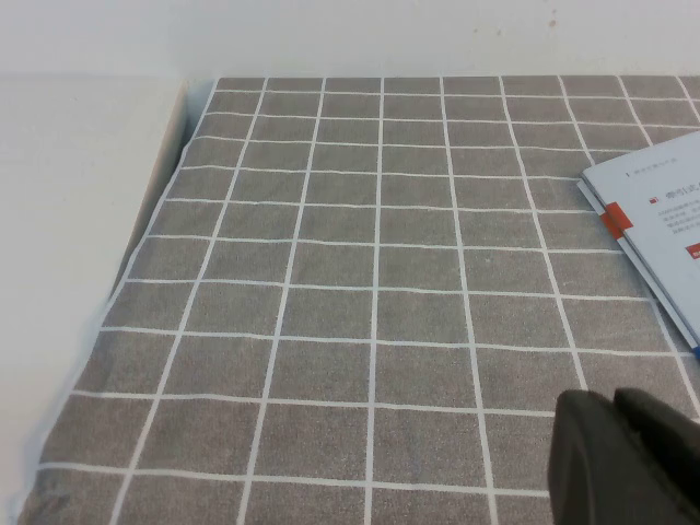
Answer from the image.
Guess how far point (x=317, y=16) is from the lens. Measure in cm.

54 cm

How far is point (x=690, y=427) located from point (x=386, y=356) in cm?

23 cm

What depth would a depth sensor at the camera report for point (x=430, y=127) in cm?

50 cm

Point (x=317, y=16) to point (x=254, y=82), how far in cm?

8 cm

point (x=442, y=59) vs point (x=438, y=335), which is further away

Point (x=442, y=59)

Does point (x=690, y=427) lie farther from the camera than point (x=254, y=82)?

No

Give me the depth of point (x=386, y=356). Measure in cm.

32 cm

